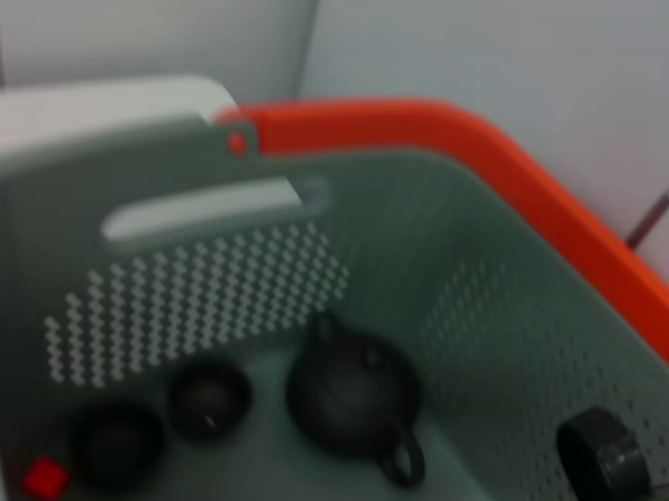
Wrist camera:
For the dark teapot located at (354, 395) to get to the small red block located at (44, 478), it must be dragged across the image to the left.
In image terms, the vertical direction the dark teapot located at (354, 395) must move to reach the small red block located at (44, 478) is down.
